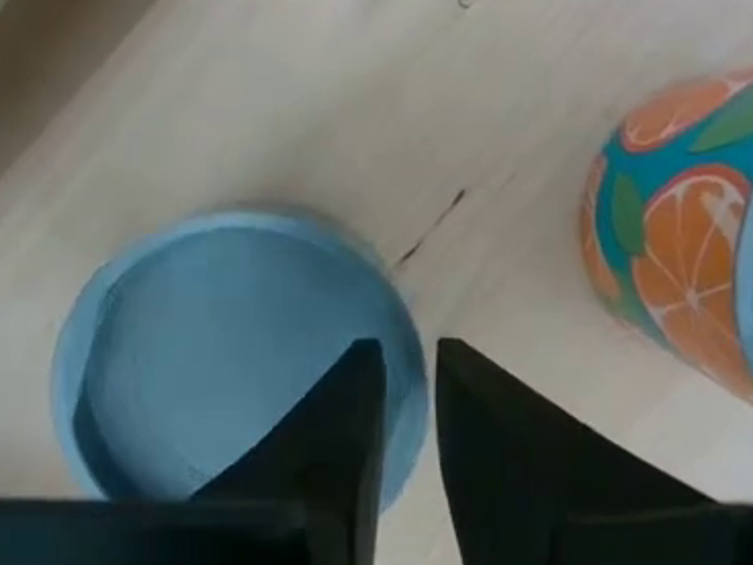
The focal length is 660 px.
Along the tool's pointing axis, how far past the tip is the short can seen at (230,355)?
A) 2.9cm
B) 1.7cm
B
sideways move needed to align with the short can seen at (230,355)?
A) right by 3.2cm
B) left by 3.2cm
B
